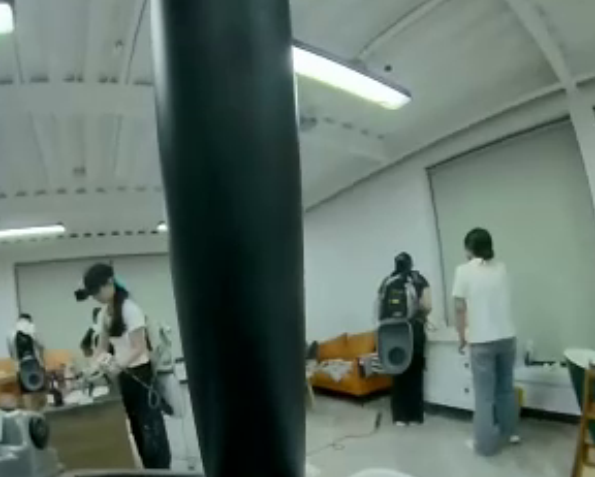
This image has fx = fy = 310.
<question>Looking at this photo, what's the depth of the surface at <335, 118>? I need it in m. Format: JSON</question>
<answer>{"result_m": 3.02}</answer>
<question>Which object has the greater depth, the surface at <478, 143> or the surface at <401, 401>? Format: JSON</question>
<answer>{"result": "surface at <478, 143>"}</answer>
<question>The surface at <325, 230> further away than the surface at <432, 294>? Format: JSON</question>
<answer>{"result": true}</answer>
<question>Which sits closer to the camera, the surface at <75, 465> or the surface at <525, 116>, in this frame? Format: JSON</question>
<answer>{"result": "surface at <75, 465>"}</answer>
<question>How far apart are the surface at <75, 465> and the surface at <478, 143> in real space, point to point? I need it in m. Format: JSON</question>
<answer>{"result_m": 4.11}</answer>
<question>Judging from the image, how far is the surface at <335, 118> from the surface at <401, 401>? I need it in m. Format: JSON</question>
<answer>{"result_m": 2.63}</answer>
